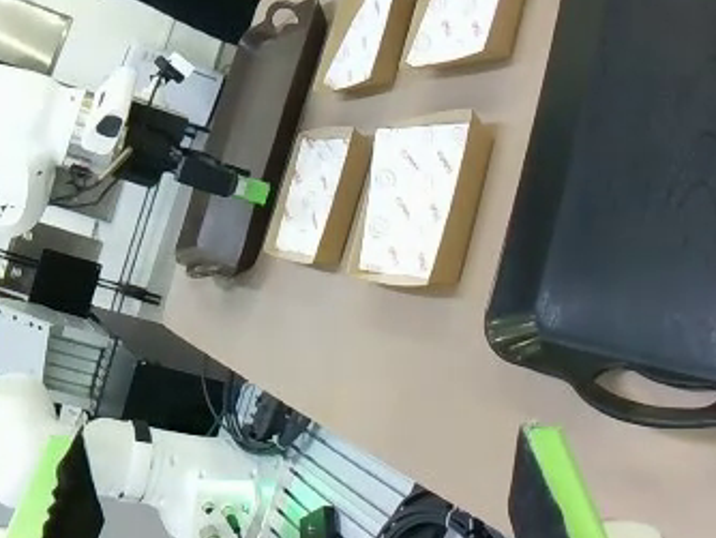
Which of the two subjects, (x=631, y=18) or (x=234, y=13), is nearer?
(x=631, y=18)

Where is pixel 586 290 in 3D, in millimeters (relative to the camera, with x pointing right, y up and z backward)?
(145, -14, -480)

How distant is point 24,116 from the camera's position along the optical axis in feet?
2.365

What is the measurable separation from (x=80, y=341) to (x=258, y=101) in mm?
1195

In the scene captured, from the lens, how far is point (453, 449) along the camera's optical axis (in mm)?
554

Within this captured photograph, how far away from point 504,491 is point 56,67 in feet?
13.131

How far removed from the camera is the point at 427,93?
71.9 centimetres

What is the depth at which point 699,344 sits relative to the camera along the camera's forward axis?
15.60 inches

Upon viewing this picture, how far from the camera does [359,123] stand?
82.2 cm

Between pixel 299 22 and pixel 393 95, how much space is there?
1.065ft

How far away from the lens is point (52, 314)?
213.3 centimetres

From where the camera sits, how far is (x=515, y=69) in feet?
1.999

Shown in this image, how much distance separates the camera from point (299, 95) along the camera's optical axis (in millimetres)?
960

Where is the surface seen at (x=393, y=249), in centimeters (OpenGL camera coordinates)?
(3.1, 1.6, -66.7)

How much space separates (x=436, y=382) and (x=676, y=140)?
25.9 centimetres

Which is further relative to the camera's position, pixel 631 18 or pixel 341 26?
pixel 341 26

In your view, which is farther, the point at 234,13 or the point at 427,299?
the point at 234,13

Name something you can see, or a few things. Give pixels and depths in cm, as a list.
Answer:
- large black tray [710, 82]: 42.8 cm
